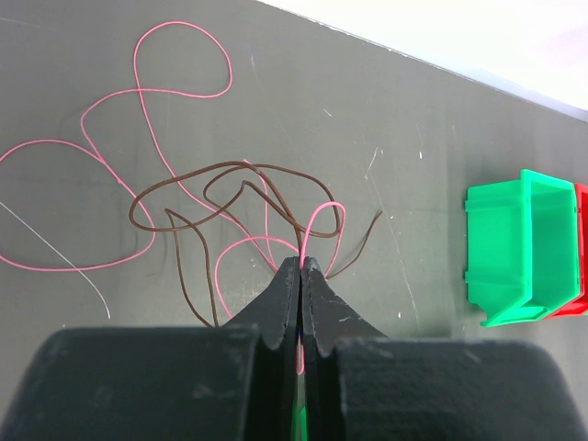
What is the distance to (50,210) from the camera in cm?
23.8

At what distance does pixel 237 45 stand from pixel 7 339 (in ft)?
0.914

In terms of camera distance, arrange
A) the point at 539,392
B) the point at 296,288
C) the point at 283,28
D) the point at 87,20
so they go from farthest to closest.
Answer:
the point at 283,28, the point at 87,20, the point at 296,288, the point at 539,392

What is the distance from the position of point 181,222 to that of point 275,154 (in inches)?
4.09

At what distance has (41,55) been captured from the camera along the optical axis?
9.52 inches

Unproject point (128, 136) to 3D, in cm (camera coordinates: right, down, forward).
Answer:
(-12.7, -6.3, 26.5)

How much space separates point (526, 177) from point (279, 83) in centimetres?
28.8

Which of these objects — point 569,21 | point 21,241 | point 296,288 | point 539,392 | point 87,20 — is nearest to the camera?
point 539,392

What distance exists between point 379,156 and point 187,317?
25.4 centimetres

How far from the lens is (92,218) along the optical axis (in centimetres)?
25.0

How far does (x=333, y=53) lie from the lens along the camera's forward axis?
14.50 inches

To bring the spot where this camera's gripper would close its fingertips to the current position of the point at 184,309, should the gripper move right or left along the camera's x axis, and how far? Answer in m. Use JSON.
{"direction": "left", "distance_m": 0.090}

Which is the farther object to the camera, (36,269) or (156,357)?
(36,269)

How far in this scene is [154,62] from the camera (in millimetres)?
279

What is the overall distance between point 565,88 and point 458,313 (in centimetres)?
44.3

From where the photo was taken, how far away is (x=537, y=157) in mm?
565

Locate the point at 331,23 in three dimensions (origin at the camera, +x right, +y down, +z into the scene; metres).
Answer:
(0.034, -0.207, 0.374)

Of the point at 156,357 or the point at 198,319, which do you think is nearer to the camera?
the point at 156,357

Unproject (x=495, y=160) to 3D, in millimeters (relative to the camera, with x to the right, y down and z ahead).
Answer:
(279, -86, 504)

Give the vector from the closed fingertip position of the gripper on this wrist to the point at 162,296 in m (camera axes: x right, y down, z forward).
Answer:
(-0.104, 0.038, 0.121)

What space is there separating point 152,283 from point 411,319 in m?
0.276

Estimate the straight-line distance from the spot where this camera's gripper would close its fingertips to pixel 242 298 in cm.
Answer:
16.6

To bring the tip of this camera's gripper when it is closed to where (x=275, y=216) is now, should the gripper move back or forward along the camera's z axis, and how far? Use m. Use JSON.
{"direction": "forward", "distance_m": 0.173}

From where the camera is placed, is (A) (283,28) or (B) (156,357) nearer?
(B) (156,357)

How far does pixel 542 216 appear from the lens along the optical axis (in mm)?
473

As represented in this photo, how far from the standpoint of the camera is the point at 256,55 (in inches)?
12.76

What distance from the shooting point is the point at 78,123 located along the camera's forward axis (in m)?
0.250
